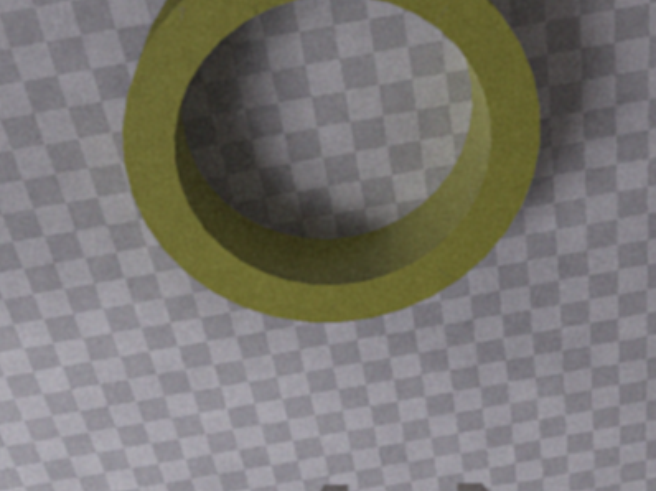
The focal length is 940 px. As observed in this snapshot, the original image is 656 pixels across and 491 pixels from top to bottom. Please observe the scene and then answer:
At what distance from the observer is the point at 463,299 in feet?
0.911

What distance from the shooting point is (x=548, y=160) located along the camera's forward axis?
256 millimetres

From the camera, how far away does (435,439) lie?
0.305m

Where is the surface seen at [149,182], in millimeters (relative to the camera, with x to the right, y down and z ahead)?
(-43, -15, 225)

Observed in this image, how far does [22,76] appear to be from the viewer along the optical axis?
0.235 m

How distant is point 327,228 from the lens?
0.262 m

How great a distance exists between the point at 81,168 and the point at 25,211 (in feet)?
0.068

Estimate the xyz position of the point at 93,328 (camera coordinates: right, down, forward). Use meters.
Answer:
(-0.069, 0.024, 0.275)

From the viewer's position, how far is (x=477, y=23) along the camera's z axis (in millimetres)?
210

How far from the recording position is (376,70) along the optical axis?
24.0cm

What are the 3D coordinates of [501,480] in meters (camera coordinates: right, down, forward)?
(0.059, 0.079, 0.317)

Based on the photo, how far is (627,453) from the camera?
0.314m

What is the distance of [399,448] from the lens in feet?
1.006
